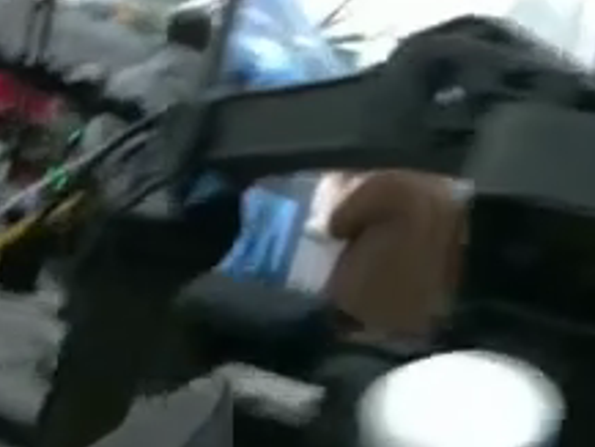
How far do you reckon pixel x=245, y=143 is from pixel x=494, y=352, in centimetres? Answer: Estimated: 22.2 cm.
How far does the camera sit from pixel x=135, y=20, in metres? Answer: Approximately 4.556 m.
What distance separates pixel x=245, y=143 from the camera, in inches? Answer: About 16.6 in.
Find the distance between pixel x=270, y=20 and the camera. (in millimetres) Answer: Its depth is about 972 mm.
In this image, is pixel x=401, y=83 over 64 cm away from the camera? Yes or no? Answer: No.
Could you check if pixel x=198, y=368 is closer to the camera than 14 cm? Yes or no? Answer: No.
